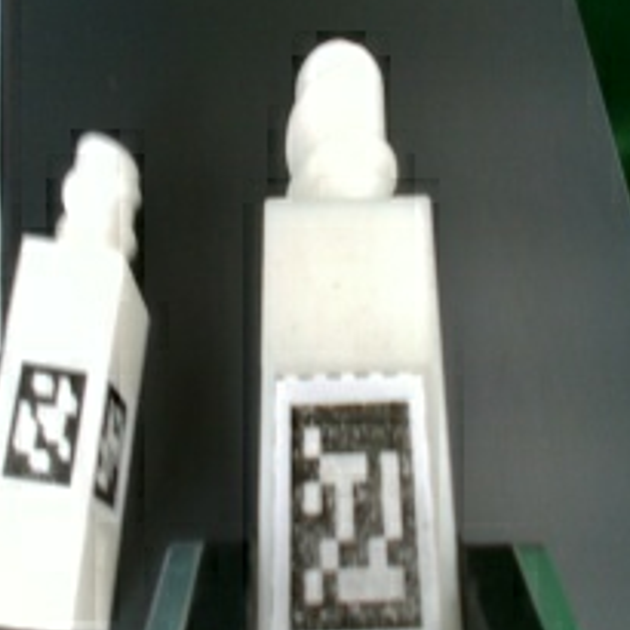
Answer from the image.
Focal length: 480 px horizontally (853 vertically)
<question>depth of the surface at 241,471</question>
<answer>about 16.4 cm</answer>
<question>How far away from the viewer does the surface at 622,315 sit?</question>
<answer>about 18.4 cm</answer>
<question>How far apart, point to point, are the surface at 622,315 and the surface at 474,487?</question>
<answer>about 7.2 cm</answer>
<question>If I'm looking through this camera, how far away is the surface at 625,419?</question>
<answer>about 17.6 cm</answer>
